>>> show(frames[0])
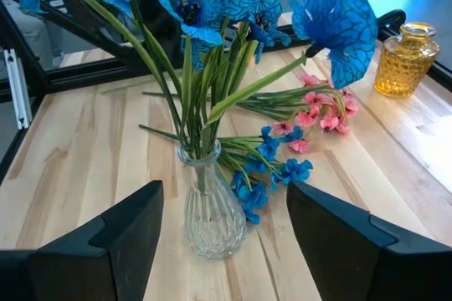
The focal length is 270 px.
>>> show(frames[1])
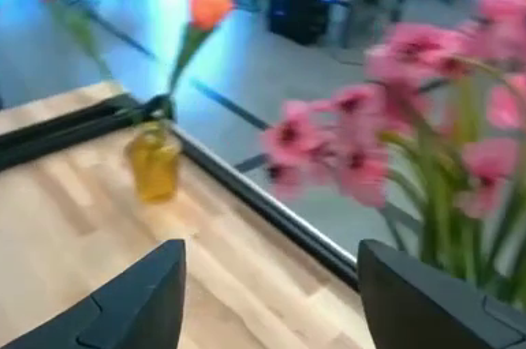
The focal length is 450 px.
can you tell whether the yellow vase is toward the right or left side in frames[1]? left
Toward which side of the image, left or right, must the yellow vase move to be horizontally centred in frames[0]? left
